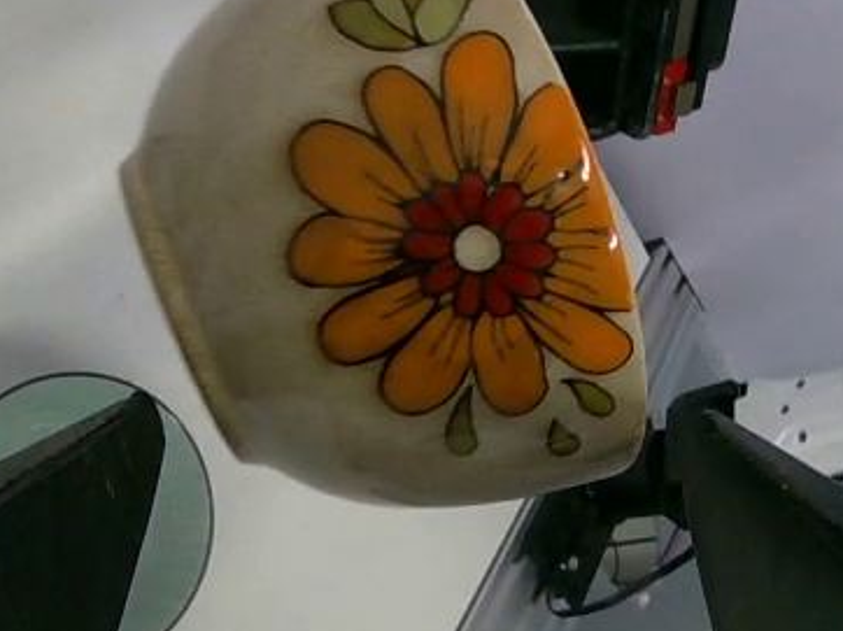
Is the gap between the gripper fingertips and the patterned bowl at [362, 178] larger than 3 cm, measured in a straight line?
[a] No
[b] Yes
b
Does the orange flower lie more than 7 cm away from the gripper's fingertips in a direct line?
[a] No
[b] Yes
a
